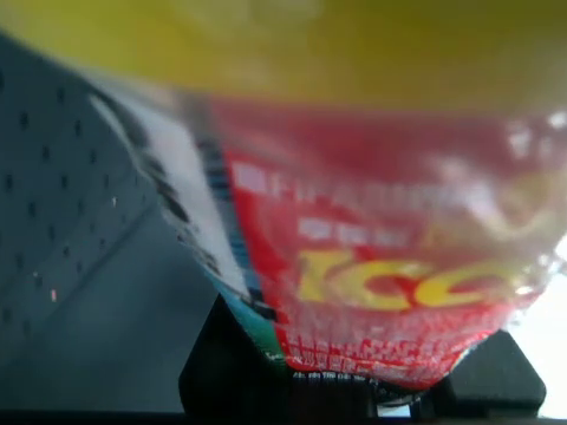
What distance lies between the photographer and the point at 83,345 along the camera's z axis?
10.81 inches

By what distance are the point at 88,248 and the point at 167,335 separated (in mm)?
86

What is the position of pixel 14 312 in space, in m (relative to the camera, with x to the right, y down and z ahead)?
(-0.166, 0.062, 0.245)

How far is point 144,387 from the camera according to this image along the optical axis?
10.45 inches

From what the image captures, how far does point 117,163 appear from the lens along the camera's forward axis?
0.925ft

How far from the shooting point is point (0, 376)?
0.25m

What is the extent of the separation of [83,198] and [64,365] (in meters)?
0.11

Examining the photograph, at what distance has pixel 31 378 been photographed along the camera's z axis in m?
0.26

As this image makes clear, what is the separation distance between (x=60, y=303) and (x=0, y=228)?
3.29 inches

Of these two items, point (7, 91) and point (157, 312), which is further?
point (157, 312)

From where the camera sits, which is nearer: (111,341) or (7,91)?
(7,91)

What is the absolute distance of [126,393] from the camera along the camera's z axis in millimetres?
261

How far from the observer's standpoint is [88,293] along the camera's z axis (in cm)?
29.5

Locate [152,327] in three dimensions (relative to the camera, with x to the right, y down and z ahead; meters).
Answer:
(-0.096, 0.086, 0.290)

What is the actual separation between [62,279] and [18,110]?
4.81 inches

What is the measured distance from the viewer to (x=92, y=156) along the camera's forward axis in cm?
25.9

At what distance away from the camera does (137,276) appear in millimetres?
309

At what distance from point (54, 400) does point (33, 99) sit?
18.7 centimetres

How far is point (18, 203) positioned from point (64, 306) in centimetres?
9.6

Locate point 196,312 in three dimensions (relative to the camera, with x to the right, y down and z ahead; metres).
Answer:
(-0.067, 0.078, 0.302)
